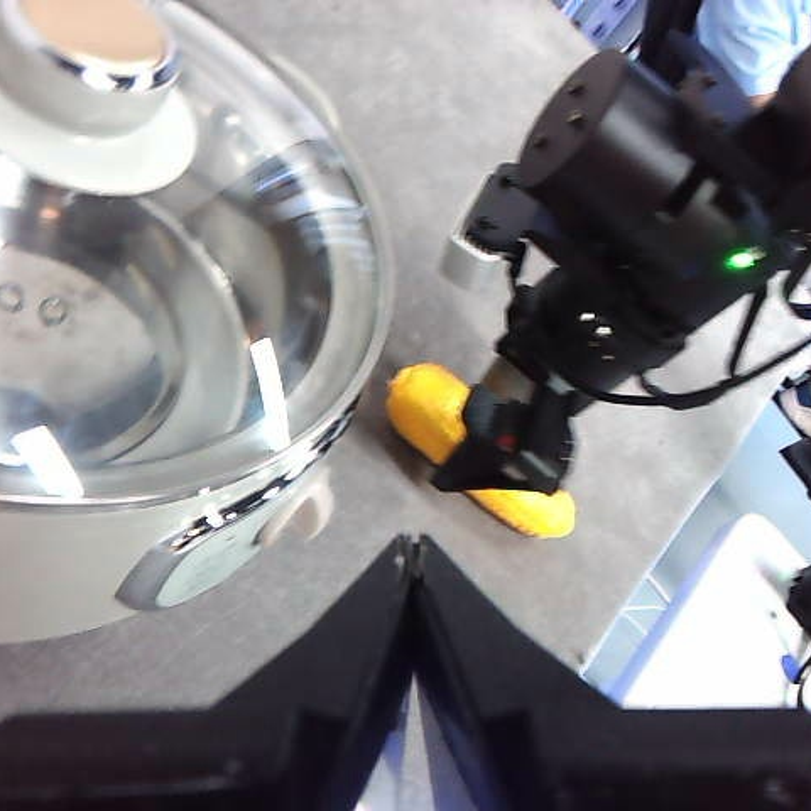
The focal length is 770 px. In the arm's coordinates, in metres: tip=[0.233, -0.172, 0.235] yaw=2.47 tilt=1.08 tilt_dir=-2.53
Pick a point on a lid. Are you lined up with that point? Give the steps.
Lid: at (112, 323)
Going straight down, the gripper lands at: (135, 801)
Offset right in the picture ≈ -0.058 m
Offset up in the picture ≈ 0.187 m
Picture right, in the arm's axes = (cos(yaw), sin(yaw)) = (cos(2.47), sin(2.47)) = (-0.783, 0.622)
Picture up, in the arm's axes = (-sin(yaw), cos(yaw)) = (-0.622, -0.783)
Move = offset right × picture right + offset up × picture up = -0.058 × (-0.783, 0.622) + 0.187 × (-0.622, -0.783) = (-0.071, -0.182) m
Goal = tip + move = (0.233, -0.172) + (-0.071, -0.182) = (0.162, -0.354) m
Distance to move = √((-0.071)² + (-0.182)²) = 0.195 m
Lined up (within 0.02 m)? 0.195 ≥ 0.02, so no
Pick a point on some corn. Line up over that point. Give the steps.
Corn: at (429, 414)
Going straight down, the gripper lands at: (135, 801)
Offset right in the picture ≈ 0.110 m
Offset up in the picture ≈ 0.193 m
Picture right, in the arm's axes = (cos(yaw), sin(yaw)) = (cos(2.47), sin(2.47)) = (-0.783, 0.622)
Picture up, in the arm's axes = (-sin(yaw), cos(yaw)) = (-0.622, -0.783)
Move = offset right × picture right + offset up × picture up = 0.110 × (-0.783, 0.622) + 0.193 × (-0.622, -0.783) = (-0.206, -0.083) m
Goal = tip + move = (0.233, -0.172) + (-0.206, -0.083) = (0.027, -0.255) m
Distance to move = √((-0.206)² + (-0.083)²) = 0.222 m
Lined up to begin with (within 0.02 m)? 0.222 ≥ 0.02, so no
